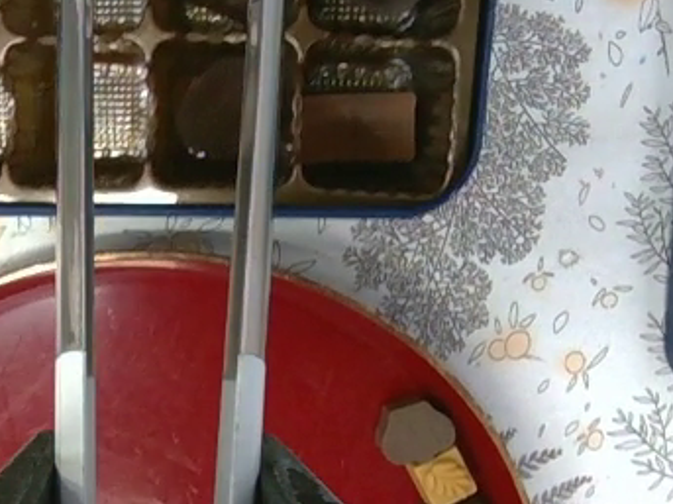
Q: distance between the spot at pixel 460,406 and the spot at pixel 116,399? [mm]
Around 126 mm.
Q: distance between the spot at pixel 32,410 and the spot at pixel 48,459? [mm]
Around 204 mm.
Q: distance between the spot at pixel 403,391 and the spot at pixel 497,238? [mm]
Around 66 mm.
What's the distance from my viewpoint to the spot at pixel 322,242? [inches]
Around 12.6 in.
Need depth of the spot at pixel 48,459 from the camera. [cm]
Around 11.7 cm.
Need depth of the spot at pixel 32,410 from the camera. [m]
Around 0.304 m.
